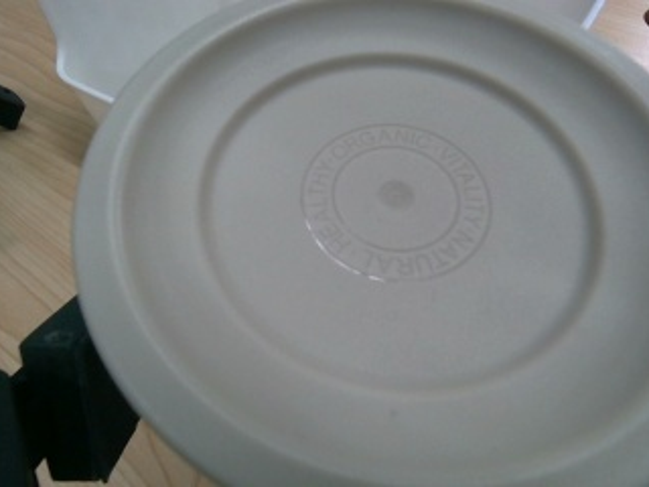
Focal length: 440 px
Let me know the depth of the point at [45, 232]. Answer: Roughly 22.5 cm from the viewpoint.
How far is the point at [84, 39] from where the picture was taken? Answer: I'd estimate 23.0 cm.
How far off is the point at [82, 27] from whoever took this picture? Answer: Depth: 22.7 cm.
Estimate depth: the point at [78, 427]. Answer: It's 6.3 cm away.
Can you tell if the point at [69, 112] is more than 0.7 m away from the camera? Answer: Nope
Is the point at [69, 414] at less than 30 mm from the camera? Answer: Nope
